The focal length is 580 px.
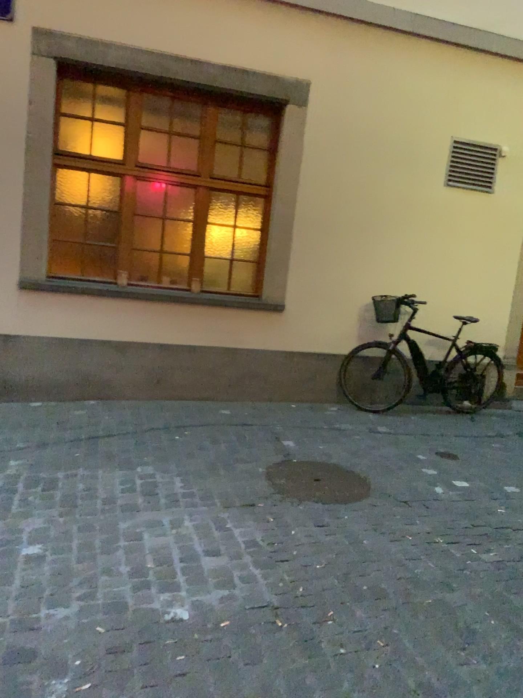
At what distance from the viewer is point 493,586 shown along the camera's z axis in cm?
267

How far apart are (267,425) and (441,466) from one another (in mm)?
1453

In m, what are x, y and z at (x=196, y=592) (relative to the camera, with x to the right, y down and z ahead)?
(-0.27, 1.06, 2.46)

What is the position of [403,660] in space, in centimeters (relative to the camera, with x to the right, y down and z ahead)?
(52, 115, 210)

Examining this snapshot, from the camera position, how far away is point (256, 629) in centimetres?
222

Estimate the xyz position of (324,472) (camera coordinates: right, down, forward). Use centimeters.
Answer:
(45, 91, 407)

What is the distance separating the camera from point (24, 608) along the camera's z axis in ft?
7.45

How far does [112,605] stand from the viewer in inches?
91.5

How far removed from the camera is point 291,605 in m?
2.40

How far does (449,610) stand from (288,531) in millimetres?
936

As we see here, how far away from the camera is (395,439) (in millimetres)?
4957

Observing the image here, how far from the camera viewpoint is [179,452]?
4195 millimetres

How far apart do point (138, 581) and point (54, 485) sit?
1.21m

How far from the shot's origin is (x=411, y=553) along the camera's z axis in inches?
116

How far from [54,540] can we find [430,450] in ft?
10.1

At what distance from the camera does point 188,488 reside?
3.60 meters

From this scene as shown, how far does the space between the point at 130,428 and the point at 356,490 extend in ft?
6.15
